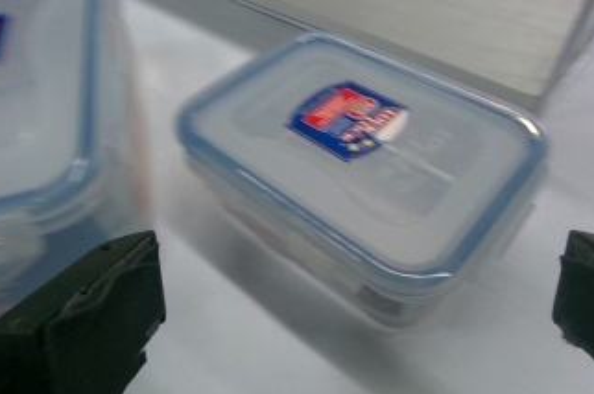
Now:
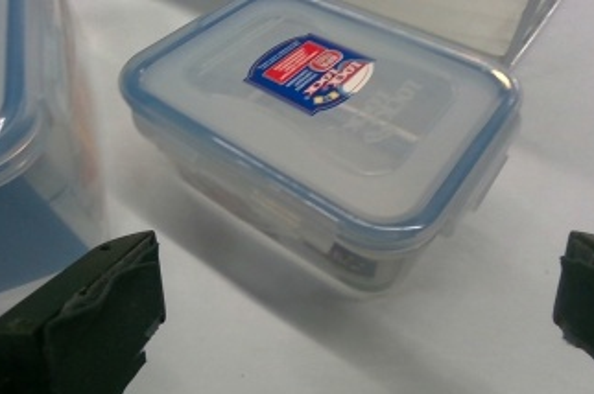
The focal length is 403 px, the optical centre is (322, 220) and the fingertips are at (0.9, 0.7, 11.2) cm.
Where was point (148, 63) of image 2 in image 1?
[200, 107]
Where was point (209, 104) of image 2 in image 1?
[253, 148]
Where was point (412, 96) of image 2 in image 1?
[442, 145]
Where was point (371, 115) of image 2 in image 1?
[403, 163]
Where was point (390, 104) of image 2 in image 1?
[421, 152]
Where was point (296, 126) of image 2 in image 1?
[331, 172]
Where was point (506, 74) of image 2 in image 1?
[534, 123]
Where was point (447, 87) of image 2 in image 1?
[476, 136]
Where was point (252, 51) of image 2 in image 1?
[294, 96]
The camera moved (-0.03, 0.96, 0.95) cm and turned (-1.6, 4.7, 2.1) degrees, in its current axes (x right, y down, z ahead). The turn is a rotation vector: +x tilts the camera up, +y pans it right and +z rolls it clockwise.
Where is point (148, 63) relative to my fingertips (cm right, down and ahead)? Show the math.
In image 1: (200, 107)
Lens distortion: small
Corrected for the turn = (200, 107) rotated by (1.6, -4.7, -2.1) degrees = (157, 97)
Disparity in y = 97 - 63 = 34 px
Pixels from centre = 97 - 220 = -123 px
Depth = (focal length * move down - pixels from centre * move ahead) / disparity = (403 * 0.96 - (-123) * 0.95) / 34 = (386.88 - (-116.85)) / 34 = 503.73 / 34 = 14.8 cm
Right of the camera = (x - centre x) * depth / focal length = (148 - 322) * 14.8 / 403 = -6.4 cm
Down from the camera = (y - centre y) * depth / focal length = (63 - 220) * 14.8 / 403 = -5.8 cm
Offset = (right, down, depth) - fingertips = (-6.4, -5.8, 14.8) - (0.9, 0.7, 11.2) = (-7.3, -6.5, 3.6) cm
Between the fingers? no
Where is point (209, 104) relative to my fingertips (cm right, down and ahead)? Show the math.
In image 1: (253, 148)
Lens distortion: small
Corrected for the turn = (253, 148) rotated by (1.6, -4.7, -2.1) degrees = (215, 138)
Disparity in y = 138 - 104 = 34 px
Pixels from centre = 138 - 220 = -82 px
Depth = (focal length * move down - pixels from centre * move ahead) / disparity = (403 * 0.96 - (-82) * 0.95) / 34 = (386.88 - (-77.9)) / 34 = 464.78 / 34 = 13.7 cm
Right of the camera = (x - centre x) * depth / focal length = (209 - 322) * 13.7 / 403 = -3.8 cm
Down from the camera = (y - centre y) * depth / focal length = (104 - 220) * 13.7 / 403 = -3.9 cm
Offset = (right, down, depth) - fingertips = (-3.8, -3.9, 13.7) - (0.9, 0.7, 11.2) = (-4.7, -4.6, 2.5) cm
Between the fingers? no
